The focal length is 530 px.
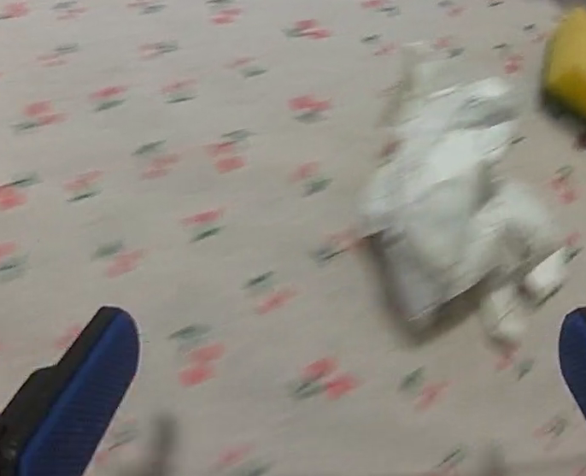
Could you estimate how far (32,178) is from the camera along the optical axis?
0.180 m

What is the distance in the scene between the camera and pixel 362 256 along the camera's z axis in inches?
7.46

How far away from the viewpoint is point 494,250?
166 mm

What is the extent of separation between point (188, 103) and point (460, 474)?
17.3 cm

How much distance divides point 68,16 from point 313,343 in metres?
0.183

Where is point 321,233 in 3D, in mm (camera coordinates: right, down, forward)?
(10, -2, 191)

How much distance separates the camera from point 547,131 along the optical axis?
0.761 feet

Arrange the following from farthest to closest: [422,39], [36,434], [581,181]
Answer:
1. [422,39]
2. [581,181]
3. [36,434]

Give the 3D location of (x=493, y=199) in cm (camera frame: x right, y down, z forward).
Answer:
(7.0, -1.3, 17.5)

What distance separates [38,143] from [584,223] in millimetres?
235

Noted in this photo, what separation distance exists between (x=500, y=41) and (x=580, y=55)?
54 mm

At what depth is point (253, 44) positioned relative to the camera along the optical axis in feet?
0.737

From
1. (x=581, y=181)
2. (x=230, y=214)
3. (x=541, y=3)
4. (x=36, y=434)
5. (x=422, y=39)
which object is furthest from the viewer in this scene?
(x=541, y=3)

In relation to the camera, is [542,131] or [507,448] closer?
[507,448]

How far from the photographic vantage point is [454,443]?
16.4 cm

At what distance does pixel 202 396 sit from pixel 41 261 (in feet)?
0.233

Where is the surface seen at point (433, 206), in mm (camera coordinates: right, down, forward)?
(42, -9, 153)

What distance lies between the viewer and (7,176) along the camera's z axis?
17.9 centimetres

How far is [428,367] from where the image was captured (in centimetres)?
17.5

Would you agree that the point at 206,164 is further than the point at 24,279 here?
Yes

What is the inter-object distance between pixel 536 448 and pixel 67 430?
0.156 metres

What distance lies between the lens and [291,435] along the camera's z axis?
0.519 ft

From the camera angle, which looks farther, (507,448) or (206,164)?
(206,164)
